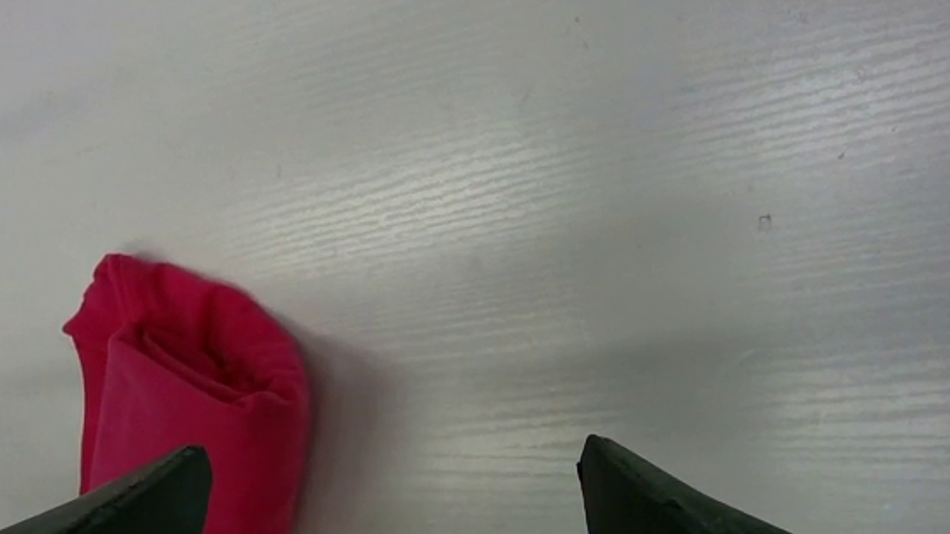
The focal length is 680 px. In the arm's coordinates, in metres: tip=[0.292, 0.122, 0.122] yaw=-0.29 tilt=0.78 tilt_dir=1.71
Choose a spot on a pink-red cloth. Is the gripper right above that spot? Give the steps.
Pink-red cloth: at (186, 363)
Spot straight below the gripper: (510, 377)
Error right in the picture ≈ -0.115 m
Error up in the picture ≈ 0.004 m
Picture right, in the arm's axes = (cos(yaw), sin(yaw)) = (cos(-0.29), sin(-0.29)) = (0.958, -0.286)
Picture up, in the arm's axes = (-sin(yaw), cos(yaw)) = (0.286, 0.958)
Move = error right * picture right + error up * picture up = -0.115 * (0.958, -0.286) + 0.004 * (0.286, 0.958) = (-0.109, 0.037) m
New position = tip + move = (0.292, 0.122) + (-0.109, 0.037) = (0.183, 0.159) m
Length of the move = sqrt((-0.109)^2 + 0.037^2) = 0.115 m
Lined up (within 0.02 m)? 0.115 >= 0.02, so no
